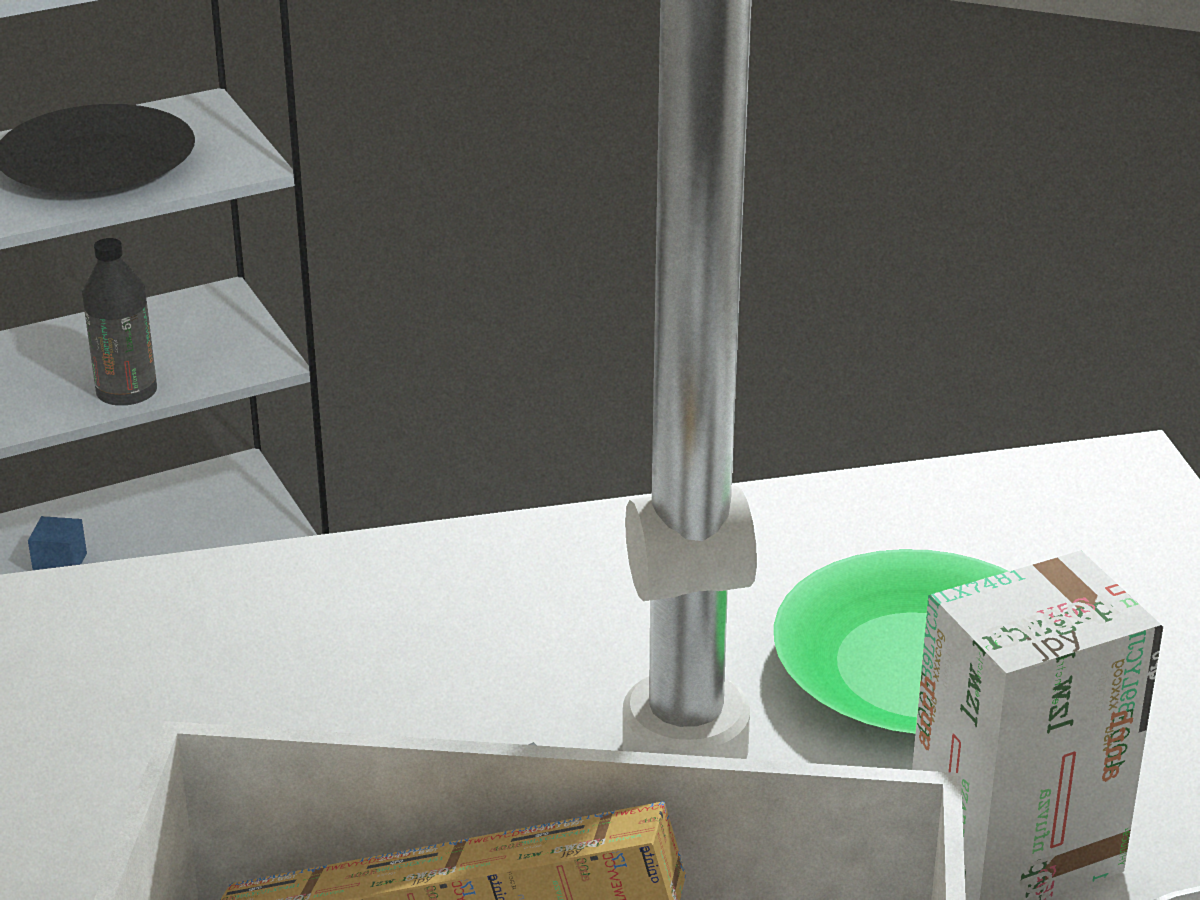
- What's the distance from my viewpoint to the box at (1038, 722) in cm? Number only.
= 114
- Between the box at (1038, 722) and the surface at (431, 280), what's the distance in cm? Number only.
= 244
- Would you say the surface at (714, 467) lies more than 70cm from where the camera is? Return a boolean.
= True
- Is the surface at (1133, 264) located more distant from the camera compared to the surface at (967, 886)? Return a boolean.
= True
